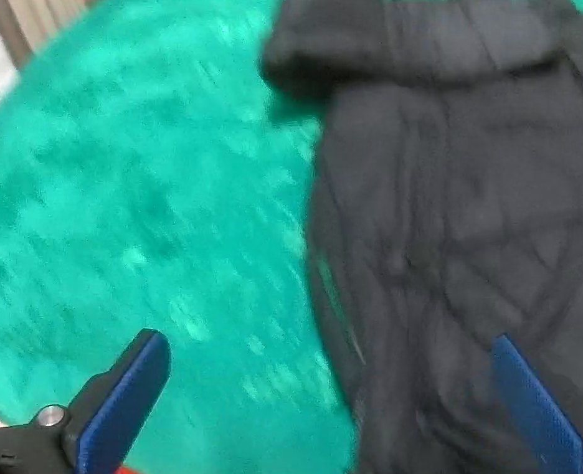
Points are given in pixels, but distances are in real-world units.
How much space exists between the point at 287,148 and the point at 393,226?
129 mm

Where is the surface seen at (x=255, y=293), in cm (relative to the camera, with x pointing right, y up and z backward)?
(-2.1, -3.3, -22.0)

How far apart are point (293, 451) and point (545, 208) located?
185 mm

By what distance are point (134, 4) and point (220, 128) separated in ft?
1.839

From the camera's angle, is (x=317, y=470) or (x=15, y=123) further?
(x=15, y=123)

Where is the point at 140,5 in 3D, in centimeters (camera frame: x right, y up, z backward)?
(-31.3, 45.3, -62.2)

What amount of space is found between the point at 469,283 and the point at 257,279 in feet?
0.392

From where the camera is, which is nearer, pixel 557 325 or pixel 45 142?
pixel 557 325

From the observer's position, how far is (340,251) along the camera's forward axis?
0.189m

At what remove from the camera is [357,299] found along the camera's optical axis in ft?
0.556

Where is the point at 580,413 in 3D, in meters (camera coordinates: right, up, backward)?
(0.059, -0.038, -0.057)

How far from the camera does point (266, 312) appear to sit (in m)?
0.212

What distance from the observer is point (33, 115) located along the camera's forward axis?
0.430 metres

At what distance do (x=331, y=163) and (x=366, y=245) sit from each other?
67 millimetres

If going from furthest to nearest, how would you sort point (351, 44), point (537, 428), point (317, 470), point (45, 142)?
1. point (45, 142)
2. point (351, 44)
3. point (317, 470)
4. point (537, 428)

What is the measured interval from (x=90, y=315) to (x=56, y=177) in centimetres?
17.6

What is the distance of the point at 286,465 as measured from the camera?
0.537 feet

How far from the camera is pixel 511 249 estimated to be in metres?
0.167

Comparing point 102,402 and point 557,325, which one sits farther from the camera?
point 557,325

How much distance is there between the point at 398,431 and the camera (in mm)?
130

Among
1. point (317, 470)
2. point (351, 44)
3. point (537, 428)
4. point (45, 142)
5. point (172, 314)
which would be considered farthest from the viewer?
point (45, 142)

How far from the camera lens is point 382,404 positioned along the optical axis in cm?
13.7

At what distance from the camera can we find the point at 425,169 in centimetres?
21.5
